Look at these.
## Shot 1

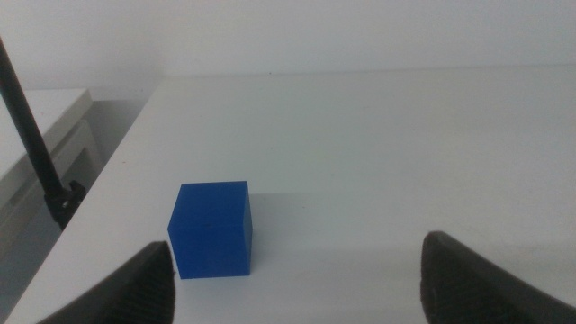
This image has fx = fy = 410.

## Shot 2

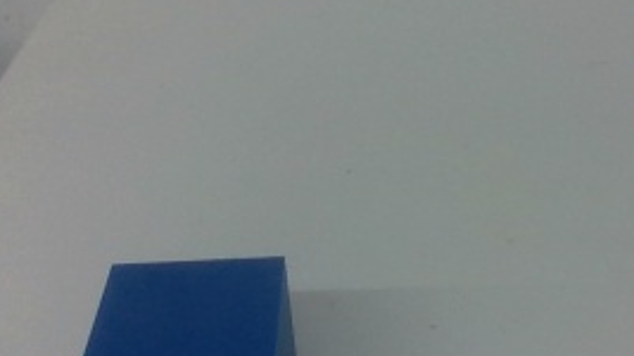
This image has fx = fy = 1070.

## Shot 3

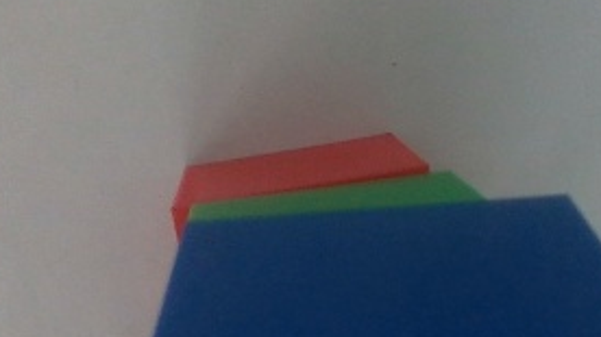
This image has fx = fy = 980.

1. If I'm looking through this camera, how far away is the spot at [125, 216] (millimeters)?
234 mm
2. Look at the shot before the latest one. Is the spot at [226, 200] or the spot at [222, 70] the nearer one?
the spot at [226, 200]
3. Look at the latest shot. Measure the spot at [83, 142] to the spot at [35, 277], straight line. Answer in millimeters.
34 mm
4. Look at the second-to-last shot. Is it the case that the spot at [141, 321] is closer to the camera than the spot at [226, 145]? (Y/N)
Y
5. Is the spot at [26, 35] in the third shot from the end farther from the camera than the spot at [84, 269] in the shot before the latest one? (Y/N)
Y
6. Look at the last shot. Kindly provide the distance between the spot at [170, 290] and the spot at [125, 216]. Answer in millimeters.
114 mm
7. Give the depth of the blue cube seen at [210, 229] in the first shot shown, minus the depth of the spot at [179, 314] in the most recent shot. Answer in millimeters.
154 mm
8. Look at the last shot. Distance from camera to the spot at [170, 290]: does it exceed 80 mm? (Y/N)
Y
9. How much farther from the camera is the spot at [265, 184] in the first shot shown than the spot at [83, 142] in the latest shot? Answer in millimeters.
159 mm
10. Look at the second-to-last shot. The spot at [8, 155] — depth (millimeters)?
477 mm
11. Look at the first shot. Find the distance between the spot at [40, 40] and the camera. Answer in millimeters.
584 mm
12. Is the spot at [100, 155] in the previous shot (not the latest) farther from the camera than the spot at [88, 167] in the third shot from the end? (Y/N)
N
